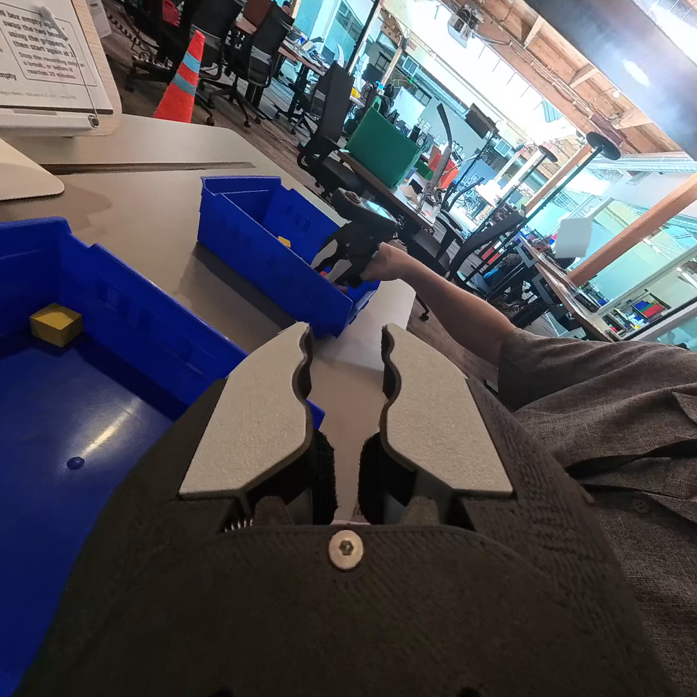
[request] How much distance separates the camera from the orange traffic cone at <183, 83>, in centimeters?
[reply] 168.8
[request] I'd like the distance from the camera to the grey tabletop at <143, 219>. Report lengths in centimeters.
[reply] 44.7
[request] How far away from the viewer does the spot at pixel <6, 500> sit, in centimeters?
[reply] 19.9
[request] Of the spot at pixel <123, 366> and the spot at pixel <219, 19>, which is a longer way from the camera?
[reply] spot at pixel <219, 19>
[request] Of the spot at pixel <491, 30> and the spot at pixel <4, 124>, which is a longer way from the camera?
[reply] spot at pixel <491, 30>
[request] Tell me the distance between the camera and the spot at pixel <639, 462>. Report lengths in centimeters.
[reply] 28.2
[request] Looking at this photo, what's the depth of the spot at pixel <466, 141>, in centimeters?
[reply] 427.2
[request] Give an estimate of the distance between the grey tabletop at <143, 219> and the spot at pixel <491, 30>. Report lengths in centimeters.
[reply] 719.6
